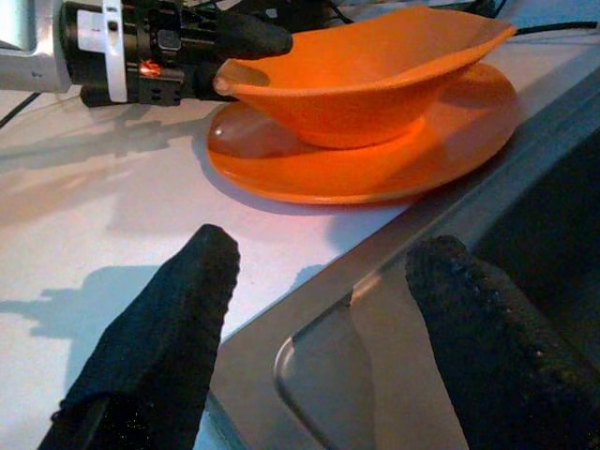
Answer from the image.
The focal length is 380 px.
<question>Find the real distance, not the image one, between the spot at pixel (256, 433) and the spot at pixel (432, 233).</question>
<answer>~12 cm</answer>
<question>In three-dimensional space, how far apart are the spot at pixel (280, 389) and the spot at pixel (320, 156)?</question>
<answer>~17 cm</answer>
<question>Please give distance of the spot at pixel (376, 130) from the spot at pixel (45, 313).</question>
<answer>~22 cm</answer>
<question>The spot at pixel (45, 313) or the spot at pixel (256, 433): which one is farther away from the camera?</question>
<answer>the spot at pixel (45, 313)</answer>
